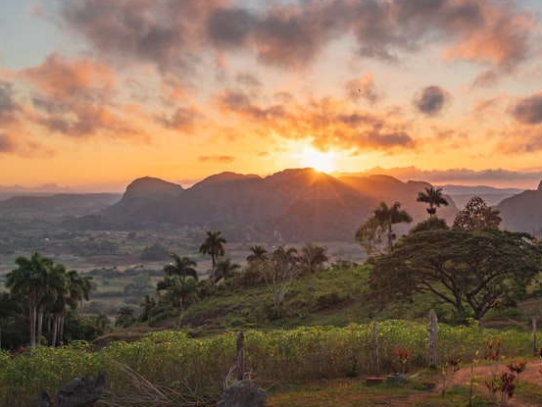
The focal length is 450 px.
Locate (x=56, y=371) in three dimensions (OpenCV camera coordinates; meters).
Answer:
(-6.30, 5.12, 15.03)

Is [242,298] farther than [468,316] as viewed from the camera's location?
Yes

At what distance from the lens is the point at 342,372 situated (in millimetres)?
16989

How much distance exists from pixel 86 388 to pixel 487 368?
14.0 metres

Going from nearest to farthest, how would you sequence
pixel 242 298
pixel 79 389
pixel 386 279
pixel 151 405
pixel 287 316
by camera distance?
pixel 79 389 < pixel 151 405 < pixel 386 279 < pixel 287 316 < pixel 242 298

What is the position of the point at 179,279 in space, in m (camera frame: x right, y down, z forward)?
(-11.71, 10.42, 64.22)

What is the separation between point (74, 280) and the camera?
56.2 metres

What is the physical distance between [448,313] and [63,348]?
82.0 feet

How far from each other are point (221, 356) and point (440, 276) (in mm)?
16666

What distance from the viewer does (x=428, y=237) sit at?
1105 inches

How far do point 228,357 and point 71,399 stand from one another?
6.80 metres

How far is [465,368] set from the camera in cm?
1686

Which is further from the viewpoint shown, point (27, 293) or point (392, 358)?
point (27, 293)

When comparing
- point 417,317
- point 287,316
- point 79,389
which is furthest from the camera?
point 287,316

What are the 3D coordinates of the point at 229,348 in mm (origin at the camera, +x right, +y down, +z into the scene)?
(-1323, 5260, 16690)

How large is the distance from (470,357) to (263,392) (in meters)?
10.1

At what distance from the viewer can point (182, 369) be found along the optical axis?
1620 centimetres

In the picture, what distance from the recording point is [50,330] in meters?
56.7

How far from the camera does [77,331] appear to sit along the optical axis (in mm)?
59688

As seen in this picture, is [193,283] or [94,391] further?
[193,283]

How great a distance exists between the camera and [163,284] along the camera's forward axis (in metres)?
77.0

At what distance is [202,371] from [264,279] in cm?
5030

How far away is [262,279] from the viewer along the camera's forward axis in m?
66.2
